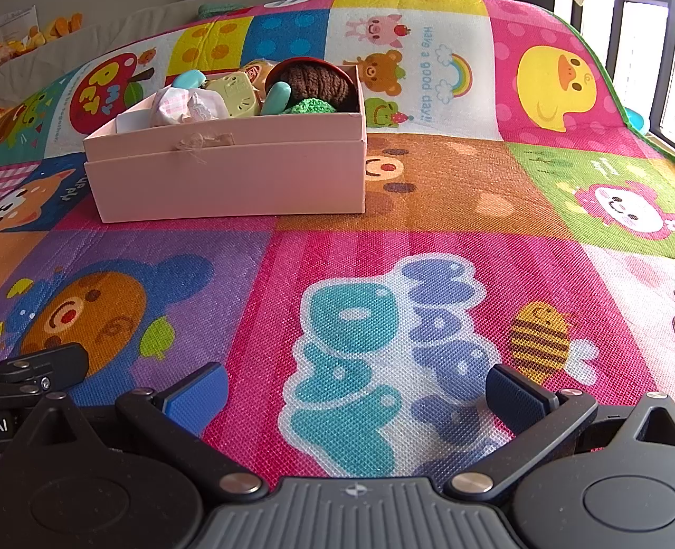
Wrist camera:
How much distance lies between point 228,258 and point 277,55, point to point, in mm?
307 millimetres
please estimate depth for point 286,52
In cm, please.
40.6 centimetres
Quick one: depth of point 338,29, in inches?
15.9 inches
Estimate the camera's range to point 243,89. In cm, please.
27.2 centimetres
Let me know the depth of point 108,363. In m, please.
0.162 metres
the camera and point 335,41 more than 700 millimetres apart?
No
